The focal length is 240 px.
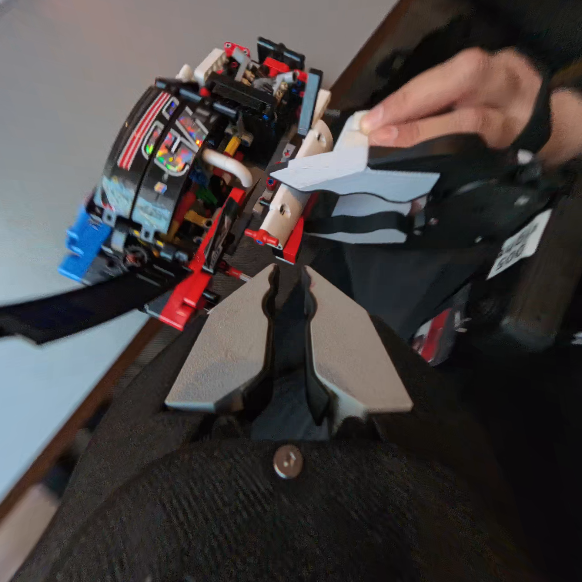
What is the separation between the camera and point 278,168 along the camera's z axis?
15.9 cm

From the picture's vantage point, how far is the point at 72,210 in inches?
8.46

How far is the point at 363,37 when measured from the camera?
246 millimetres

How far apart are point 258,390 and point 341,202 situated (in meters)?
0.179

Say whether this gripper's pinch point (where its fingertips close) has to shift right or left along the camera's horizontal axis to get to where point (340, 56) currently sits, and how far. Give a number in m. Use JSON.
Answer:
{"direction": "right", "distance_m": 0.050}

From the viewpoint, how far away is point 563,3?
552 millimetres

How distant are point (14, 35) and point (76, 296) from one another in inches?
13.57

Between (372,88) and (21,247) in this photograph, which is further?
(372,88)

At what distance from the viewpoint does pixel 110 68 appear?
241 millimetres

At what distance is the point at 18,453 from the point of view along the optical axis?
179 millimetres

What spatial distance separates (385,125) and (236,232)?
0.113 meters

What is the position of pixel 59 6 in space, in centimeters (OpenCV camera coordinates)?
(-23.9, -29.4, 25.3)

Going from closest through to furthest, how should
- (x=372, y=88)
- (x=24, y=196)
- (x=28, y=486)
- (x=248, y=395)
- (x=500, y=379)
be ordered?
(x=248, y=395), (x=500, y=379), (x=28, y=486), (x=24, y=196), (x=372, y=88)

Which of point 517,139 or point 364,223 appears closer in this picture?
point 517,139

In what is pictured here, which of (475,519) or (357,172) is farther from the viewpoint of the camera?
(357,172)

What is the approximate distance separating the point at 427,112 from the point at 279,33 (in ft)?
0.708

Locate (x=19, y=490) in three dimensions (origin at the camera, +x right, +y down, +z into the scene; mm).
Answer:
(-208, 153, 187)

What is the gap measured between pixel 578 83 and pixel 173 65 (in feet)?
1.121

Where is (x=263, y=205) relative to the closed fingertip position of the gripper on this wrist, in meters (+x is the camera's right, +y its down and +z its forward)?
(-0.020, -0.046, 0.023)

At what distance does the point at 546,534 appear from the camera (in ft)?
0.418

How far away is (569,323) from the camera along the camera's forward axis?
12.1 centimetres

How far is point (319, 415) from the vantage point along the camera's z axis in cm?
7.7

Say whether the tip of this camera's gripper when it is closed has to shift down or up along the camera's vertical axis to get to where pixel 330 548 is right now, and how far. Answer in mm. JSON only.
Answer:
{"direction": "down", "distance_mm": 57}

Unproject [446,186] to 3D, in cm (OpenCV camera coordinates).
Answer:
(9.0, -6.0, 14.0)

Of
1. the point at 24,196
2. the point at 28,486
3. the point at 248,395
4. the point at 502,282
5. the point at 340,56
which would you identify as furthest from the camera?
the point at 340,56

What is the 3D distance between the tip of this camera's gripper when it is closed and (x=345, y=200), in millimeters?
94

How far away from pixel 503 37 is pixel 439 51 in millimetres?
147
